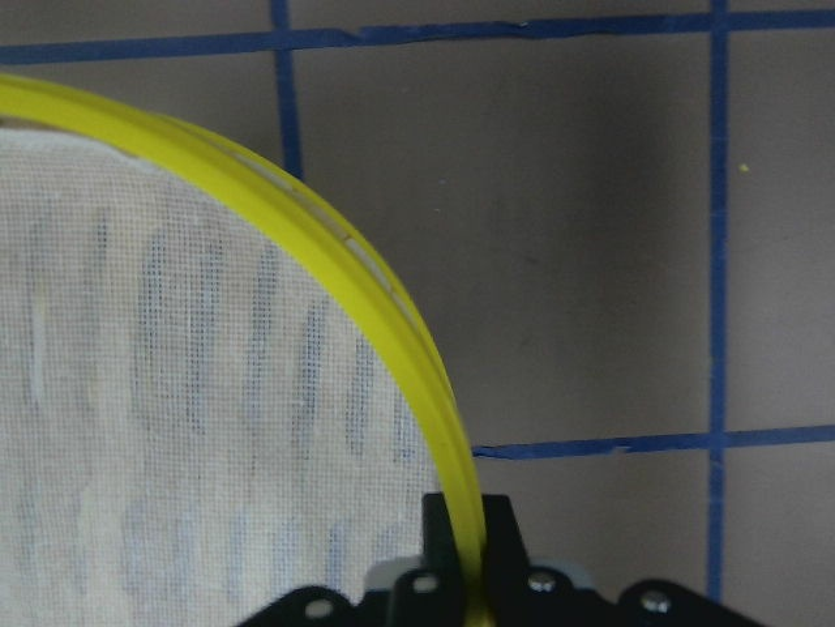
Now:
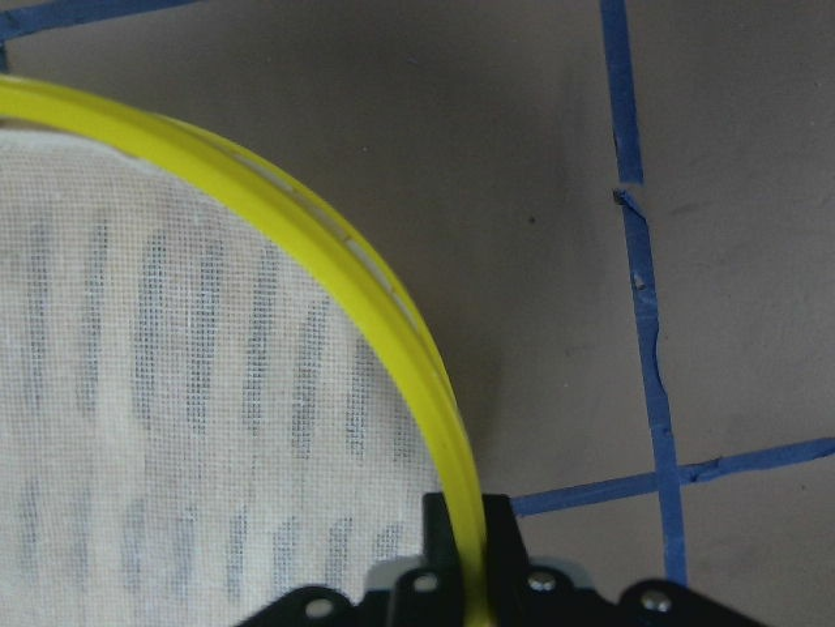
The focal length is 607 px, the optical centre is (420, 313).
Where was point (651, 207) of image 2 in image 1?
hidden
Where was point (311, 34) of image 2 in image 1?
hidden
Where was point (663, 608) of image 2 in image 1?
on the gripper
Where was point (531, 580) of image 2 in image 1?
on the gripper
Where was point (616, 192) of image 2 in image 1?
hidden
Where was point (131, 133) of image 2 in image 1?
moved
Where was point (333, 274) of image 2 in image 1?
moved
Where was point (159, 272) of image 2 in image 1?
moved
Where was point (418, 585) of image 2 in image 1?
on the gripper
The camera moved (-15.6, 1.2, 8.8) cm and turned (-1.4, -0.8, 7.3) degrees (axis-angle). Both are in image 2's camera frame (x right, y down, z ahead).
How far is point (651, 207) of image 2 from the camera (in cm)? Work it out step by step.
In image 1: hidden, so can't triangulate
Depth ≈ 25.4 cm
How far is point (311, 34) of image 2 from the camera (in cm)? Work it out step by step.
In image 1: hidden, so can't triangulate
Depth ≈ 23.7 cm
